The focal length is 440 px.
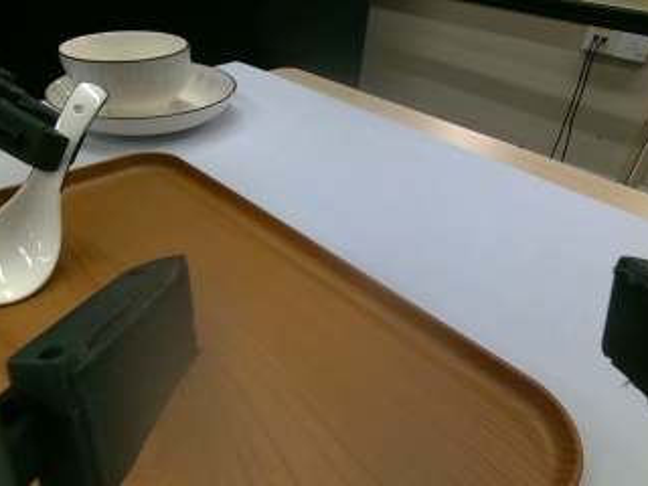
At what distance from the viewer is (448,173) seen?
39.4cm

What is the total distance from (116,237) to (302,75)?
1.540ft

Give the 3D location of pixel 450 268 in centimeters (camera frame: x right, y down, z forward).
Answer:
(8.4, 1.7, 28.7)

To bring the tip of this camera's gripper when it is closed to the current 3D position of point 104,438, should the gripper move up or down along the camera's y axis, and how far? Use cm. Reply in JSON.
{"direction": "down", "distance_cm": 2.0}

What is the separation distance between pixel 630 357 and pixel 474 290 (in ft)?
0.63

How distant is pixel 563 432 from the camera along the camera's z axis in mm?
183

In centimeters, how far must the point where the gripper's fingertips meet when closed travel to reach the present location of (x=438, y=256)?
19.6

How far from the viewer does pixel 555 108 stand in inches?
50.52

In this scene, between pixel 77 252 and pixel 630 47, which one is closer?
pixel 77 252

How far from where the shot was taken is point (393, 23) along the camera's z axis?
4.983 feet

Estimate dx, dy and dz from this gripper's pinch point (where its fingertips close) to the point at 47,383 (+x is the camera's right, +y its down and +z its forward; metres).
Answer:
(-0.051, 0.011, -0.056)

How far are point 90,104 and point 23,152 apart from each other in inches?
1.71

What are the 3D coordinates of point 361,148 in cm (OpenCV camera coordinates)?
(3.7, -9.2, 42.9)

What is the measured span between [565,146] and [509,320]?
1.30m

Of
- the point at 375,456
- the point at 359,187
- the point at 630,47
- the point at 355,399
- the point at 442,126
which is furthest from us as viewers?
the point at 630,47

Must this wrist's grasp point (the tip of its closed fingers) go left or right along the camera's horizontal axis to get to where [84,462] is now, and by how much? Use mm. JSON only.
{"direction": "left", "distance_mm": 48}

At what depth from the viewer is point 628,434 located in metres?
0.19

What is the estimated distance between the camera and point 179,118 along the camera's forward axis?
41.0 cm

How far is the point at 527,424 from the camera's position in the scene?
0.633 ft

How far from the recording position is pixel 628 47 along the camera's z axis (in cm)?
108.8

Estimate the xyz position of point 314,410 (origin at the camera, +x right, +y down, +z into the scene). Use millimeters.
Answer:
(-4, 75, 199)

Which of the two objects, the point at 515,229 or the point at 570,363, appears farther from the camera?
the point at 515,229

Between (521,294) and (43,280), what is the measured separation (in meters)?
0.28

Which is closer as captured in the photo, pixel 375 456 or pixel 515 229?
pixel 375 456

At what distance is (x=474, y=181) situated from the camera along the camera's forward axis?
0.38 meters

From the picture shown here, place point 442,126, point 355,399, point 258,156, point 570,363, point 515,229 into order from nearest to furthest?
point 355,399 < point 570,363 < point 515,229 < point 258,156 < point 442,126

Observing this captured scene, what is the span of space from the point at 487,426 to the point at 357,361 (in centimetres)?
6.7
